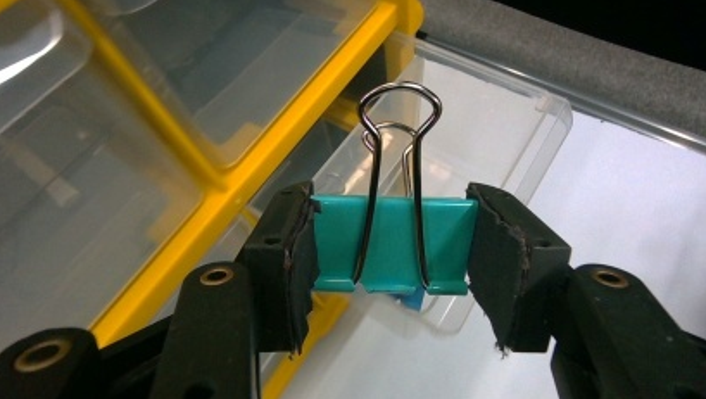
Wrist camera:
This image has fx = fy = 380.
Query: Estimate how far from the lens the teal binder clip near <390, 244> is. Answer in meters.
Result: 0.095
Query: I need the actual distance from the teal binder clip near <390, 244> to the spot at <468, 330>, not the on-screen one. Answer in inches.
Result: 9.7
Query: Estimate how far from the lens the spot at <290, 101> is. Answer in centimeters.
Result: 15.5
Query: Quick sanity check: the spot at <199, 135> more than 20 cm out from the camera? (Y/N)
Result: N
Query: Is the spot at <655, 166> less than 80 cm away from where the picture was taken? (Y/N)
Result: Y
